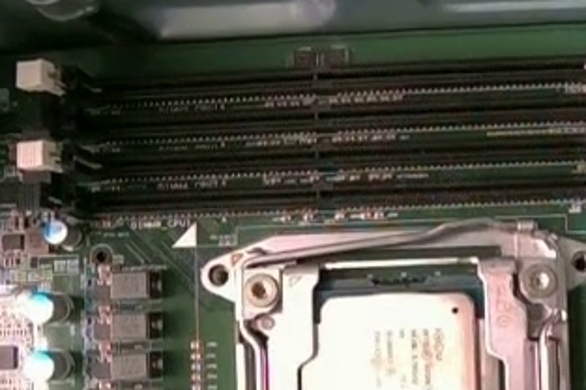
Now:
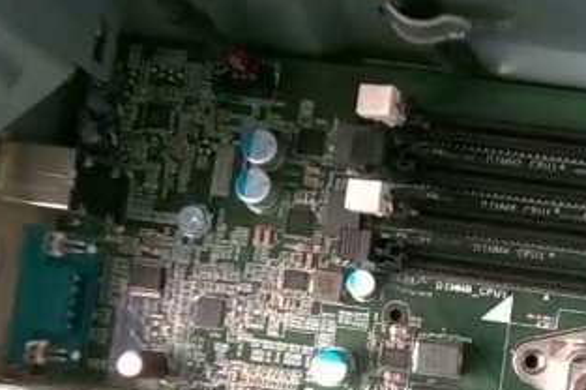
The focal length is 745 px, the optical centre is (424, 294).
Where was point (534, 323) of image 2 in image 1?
[217, 243]
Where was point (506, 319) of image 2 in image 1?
[193, 244]
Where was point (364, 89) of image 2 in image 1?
[20, 66]
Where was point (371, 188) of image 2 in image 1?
[33, 147]
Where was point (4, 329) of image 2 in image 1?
out of view
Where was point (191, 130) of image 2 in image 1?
out of view
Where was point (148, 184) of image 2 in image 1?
out of view
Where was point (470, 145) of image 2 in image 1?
[140, 101]
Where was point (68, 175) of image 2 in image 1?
out of view
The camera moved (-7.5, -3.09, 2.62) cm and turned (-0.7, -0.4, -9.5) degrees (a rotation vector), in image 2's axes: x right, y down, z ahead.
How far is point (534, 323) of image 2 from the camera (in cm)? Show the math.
Match in image 1: (217, 243)
Lens distortion: small
Without the rotation = (217, 243) rotated by (0.7, 0.4, 9.5) degrees = (234, 201)
Parallax in x = 234 − 534 = -300 px
Pixels from centre = 234 − 424 = -190 px
Depth = (focal length × move right − pixels from centre × move ahead) ÷ parallax = (745 × (-7.5) − (-190) × 2.62) ÷ (-300) = (-5587.5 − (-497.8)) ÷ (-300) = -5089.7 ÷ (-300) = 17.0 cm
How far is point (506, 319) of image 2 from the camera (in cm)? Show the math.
Match in image 1: (193, 244)
Lens distortion: small
Without the rotation = (193, 244) rotated by (0.7, 0.4, 9.5) degrees = (211, 198)
Parallax in x = 211 − 506 = -295 px
Pixels from centre = 211 − 424 = -213 px
Depth = (focal length × move right − pixels from centre × move ahead) ÷ parallax = (745 × (-7.5) − (-213) × 2.62) ÷ (-295) = (-5587.5 − (-558.06)) ÷ (-295) = -5029.44 ÷ (-295) = 17.0 cm
